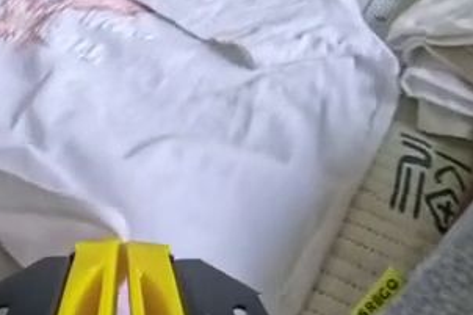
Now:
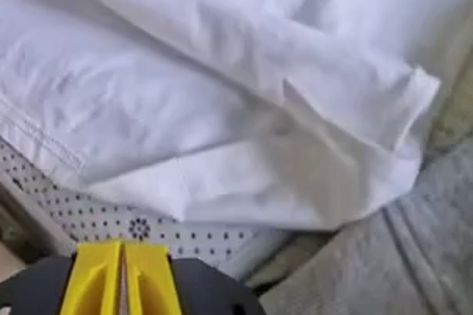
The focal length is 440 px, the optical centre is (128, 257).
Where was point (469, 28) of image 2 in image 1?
[324, 232]
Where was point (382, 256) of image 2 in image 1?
out of view
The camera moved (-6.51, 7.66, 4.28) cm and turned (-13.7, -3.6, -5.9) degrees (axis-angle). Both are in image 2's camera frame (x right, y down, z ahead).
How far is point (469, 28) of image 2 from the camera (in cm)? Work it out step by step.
Same point in image 1: (324, 232)
Lens distortion: too large to triangulate
Estimated depth ≈ 20.0 cm
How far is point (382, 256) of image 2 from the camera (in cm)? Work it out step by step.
Same point in image 1: out of view, so can't triangulate
Estimated depth ≈ 14.5 cm
